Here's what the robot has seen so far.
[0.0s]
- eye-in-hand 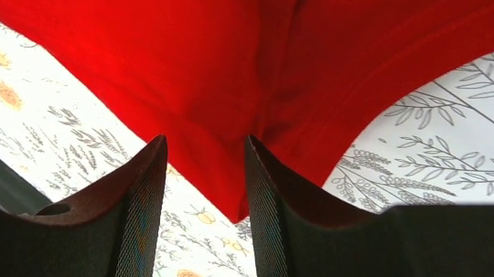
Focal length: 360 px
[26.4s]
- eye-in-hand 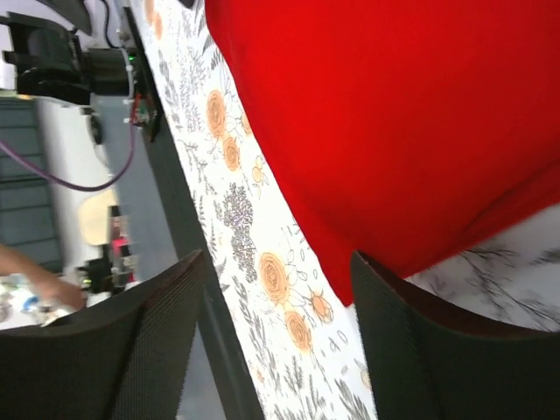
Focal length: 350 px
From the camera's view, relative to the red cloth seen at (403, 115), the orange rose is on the left.
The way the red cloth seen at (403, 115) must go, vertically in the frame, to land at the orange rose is down.
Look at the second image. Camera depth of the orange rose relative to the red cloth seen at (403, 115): farther.
